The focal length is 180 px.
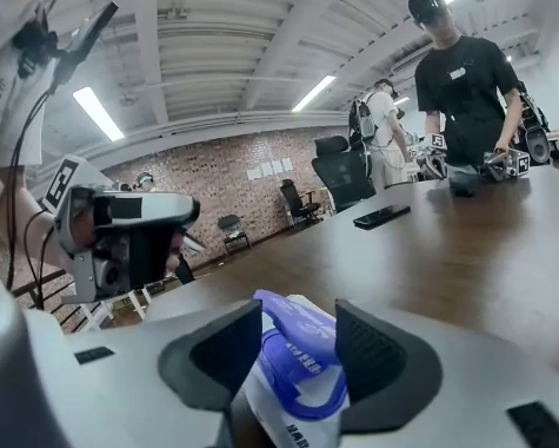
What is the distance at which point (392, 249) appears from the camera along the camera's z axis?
28.8 centimetres

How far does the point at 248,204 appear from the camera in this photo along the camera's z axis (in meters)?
3.78

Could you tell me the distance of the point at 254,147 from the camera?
3.78 m

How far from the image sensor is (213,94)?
2718mm

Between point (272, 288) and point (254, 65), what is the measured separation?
10.694ft

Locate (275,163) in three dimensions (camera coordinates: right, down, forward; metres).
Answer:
(-0.094, -1.421, 4.018)

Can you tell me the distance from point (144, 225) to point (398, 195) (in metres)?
0.79

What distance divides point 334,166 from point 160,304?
1351 mm

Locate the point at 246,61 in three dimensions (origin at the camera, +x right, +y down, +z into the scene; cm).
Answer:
(-54.9, -244.5, 209.6)

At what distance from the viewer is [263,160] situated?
388.0 cm

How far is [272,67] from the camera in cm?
198.8

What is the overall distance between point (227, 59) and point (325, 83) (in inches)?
59.42

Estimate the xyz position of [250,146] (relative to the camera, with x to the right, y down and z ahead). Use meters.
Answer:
(-0.673, -1.709, 3.733)

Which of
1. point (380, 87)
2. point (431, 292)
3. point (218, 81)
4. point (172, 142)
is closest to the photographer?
point (431, 292)

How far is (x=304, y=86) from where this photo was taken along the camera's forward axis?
3.14m

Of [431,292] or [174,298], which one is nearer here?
[431,292]

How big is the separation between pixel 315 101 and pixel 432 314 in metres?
4.68

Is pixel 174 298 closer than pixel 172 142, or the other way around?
pixel 174 298

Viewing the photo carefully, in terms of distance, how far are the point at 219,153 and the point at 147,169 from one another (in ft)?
4.73

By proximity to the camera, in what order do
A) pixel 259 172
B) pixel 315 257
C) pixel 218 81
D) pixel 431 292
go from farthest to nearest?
pixel 259 172, pixel 218 81, pixel 315 257, pixel 431 292

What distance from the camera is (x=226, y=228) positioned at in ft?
11.54

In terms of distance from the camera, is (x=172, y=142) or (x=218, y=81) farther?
(x=172, y=142)

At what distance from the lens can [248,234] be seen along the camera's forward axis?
379.8cm
